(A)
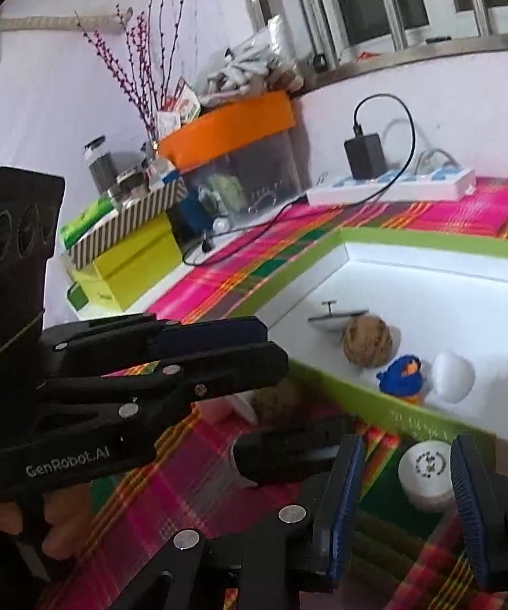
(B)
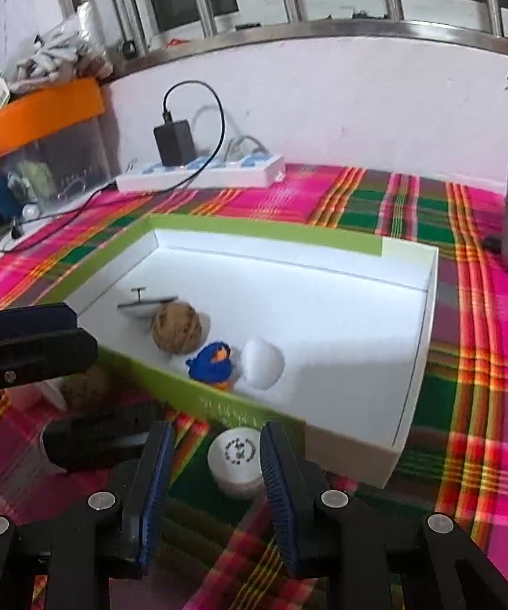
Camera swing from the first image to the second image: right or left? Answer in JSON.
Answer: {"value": "right"}
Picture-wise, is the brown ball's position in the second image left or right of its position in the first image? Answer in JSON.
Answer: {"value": "left"}
